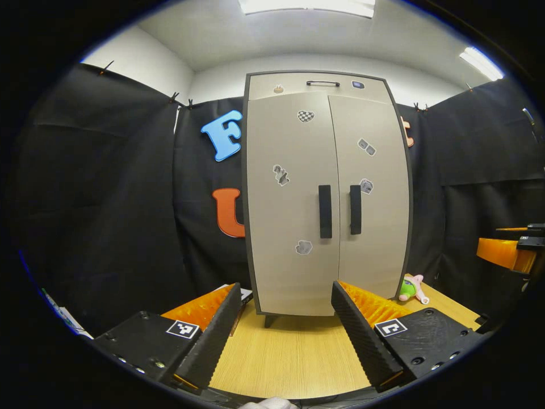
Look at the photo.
1. Of the surface at (417,204) and the surface at (294,267), which is a longer way from the camera? Format: JSON
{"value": "surface at (417,204)"}
2. In this image, which is closer: the surface at (225,106) or the dark bar handle at (337,84)? Format: JSON
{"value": "dark bar handle at (337,84)"}
3. Between the surface at (387,317) and the surface at (250,191), which is further from where the shot was taken? Format: JSON
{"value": "surface at (250,191)"}
4. dist the surface at (288,148) to the dark bar handle at (337,84) in mm? Format: JSON
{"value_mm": 331}
5. Depth reading at the surface at (182,205) in mm? Format: JSON
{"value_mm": 990}
